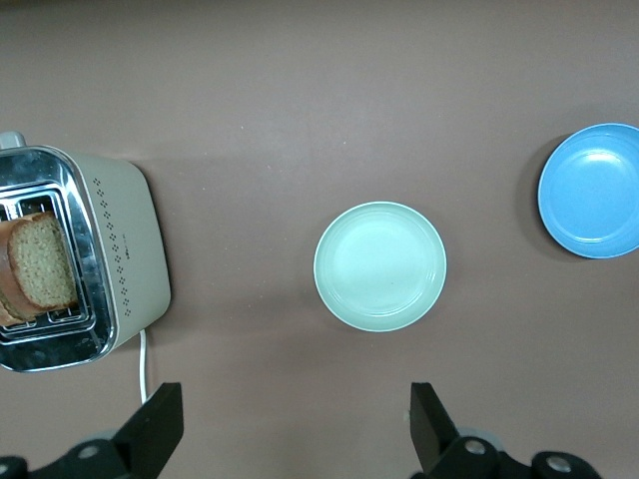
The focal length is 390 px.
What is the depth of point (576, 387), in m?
0.625
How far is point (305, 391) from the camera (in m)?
0.630
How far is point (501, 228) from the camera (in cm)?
59.5
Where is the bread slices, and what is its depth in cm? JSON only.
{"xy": [41, 269], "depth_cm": 40.8}
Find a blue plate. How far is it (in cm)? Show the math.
Location: (591, 191)
Edges: (588, 128), (588, 257)
Span in the image = 257 - 128 = 129 px
Real span ≈ 19.1 cm
Depth = focal length * real span / span in the image = 390 * 19.1 / 129 = 57.7 cm
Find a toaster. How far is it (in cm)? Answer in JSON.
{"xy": [110, 254], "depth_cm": 44.4}
